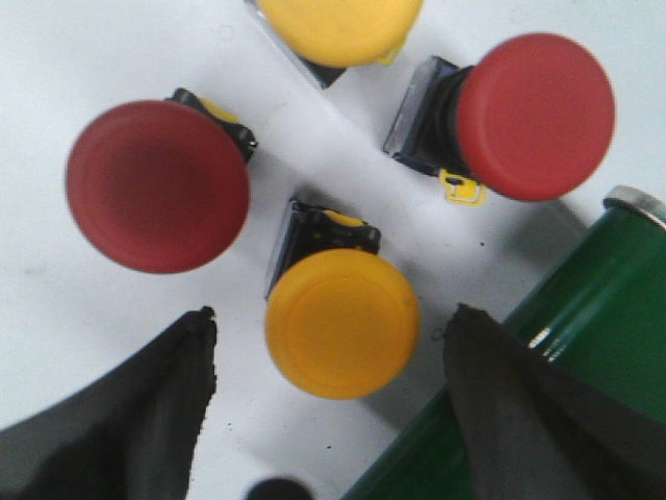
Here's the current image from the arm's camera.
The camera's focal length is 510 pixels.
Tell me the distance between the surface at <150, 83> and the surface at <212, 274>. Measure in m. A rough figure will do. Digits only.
0.07
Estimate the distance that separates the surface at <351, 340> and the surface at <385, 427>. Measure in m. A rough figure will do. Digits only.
0.11
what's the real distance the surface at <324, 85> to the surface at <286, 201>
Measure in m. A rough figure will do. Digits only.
0.05
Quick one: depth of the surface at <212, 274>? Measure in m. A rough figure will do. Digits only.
0.20
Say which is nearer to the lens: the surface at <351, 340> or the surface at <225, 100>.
surface at <351, 340>
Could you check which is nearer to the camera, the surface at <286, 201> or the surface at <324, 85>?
surface at <324, 85>
